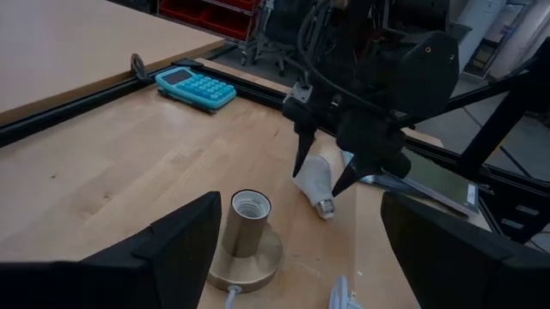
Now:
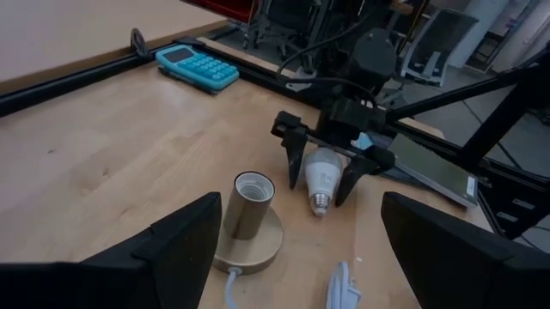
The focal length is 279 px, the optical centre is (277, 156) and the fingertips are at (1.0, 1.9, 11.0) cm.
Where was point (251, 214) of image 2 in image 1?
[249, 231]
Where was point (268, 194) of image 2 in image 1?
[265, 211]
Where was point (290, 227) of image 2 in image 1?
[289, 243]
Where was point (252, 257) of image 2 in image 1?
[251, 275]
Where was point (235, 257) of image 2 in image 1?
[234, 276]
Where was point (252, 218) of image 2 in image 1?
[250, 235]
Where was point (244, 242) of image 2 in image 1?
[243, 260]
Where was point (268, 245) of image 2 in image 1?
[267, 263]
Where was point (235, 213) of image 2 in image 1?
[233, 231]
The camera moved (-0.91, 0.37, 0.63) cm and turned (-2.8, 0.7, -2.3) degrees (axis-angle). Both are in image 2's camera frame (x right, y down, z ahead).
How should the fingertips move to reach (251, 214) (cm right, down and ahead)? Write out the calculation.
Match in image 1: (249, 231)
Lens distortion: small
Without the rotation = (249, 231) rotated by (2.8, -0.7, 2.3) degrees = (243, 215)
Disparity in x = 243 - 251 = -8 px, too small to triangulate
Depth by eye ≈ 27.5 cm
Right of the camera = (x - centre x) · depth / focal length = (251 - 277) · 27.5 / 279 = -2.6 cm
Down from the camera = (y - centre y) · depth / focal length = (214 - 156) · 27.5 / 279 = 5.7 cm
Offset = (right, down, depth) - fingertips = (-2.6, 5.7, 27.5) - (1.0, 1.9, 11.0) = (-3.6, 3.8, 16.5) cm
Would closing now pinch that exact spot? no
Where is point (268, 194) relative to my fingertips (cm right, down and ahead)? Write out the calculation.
Match in image 1: (265, 211)
Lens distortion: small
Without the rotation = (265, 211) rotated by (2.8, -0.7, 2.3) degrees = (260, 196)
Disparity in x = 260 - 268 = -8 px, too small to triangulate
Depth by eye ≈ 27.4 cm
Right of the camera = (x - centre x) · depth / focal length = (268 - 277) · 27.4 / 279 = -0.9 cm
Down from the camera = (y - centre y) · depth / focal length = (194 - 156) · 27.4 / 279 = 3.7 cm
Offset = (right, down, depth) - fingertips = (-0.9, 3.7, 27.4) - (1.0, 1.9, 11.0) = (-1.9, 1.8, 16.4) cm
Would closing now pinch that exact spot? no
